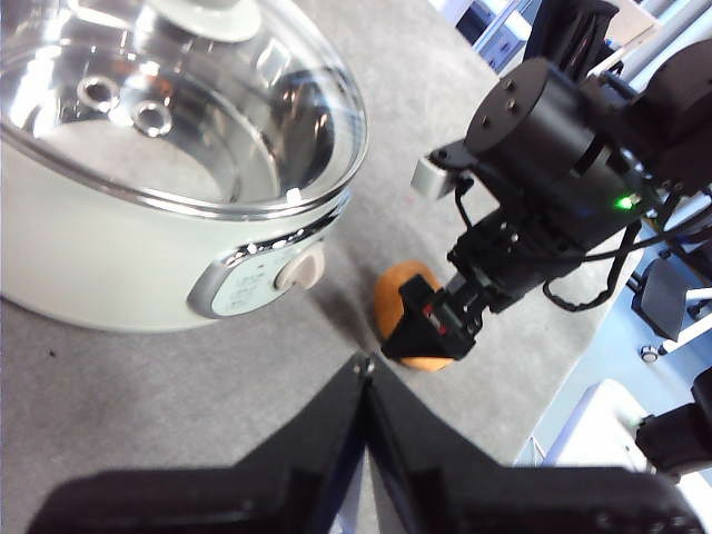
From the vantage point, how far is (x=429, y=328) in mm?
369

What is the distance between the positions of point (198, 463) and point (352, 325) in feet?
0.535

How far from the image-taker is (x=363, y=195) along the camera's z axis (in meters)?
0.525

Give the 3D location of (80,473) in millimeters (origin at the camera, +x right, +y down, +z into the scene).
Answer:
(-150, 109, 268)

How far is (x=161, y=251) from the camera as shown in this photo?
0.791 ft

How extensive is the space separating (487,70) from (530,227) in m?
0.682

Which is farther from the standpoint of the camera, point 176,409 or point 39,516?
point 176,409

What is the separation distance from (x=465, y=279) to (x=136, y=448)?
23.5 cm

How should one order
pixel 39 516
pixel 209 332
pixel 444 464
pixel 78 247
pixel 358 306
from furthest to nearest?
pixel 358 306, pixel 209 332, pixel 78 247, pixel 444 464, pixel 39 516

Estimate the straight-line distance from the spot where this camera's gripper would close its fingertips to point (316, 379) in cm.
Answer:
25.9

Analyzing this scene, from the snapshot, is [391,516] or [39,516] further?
[391,516]

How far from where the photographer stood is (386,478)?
0.092 meters

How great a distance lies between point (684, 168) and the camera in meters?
0.272

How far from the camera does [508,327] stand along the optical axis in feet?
1.739

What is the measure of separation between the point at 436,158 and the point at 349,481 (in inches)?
10.02

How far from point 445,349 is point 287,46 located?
24.9cm

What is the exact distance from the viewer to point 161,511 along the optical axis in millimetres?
52

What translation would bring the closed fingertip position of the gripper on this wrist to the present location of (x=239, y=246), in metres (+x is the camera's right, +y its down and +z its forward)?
(-0.064, -0.040, 0.131)

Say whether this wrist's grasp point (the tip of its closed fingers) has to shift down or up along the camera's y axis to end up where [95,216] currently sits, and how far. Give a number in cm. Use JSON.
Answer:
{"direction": "up", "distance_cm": 5.2}

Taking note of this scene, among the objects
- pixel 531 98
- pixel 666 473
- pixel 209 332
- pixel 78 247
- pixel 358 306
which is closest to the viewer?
pixel 78 247

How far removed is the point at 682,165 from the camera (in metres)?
0.272

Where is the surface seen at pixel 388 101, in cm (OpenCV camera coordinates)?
(3.2, -21.6, 65.8)

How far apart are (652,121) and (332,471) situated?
275 millimetres

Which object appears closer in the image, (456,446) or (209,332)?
(456,446)

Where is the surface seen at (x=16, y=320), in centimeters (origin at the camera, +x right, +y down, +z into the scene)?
(-20.0, 3.1, 29.2)

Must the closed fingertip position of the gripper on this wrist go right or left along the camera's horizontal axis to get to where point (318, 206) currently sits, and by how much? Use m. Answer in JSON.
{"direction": "left", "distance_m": 0.026}

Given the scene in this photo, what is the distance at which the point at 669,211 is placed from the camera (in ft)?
0.942
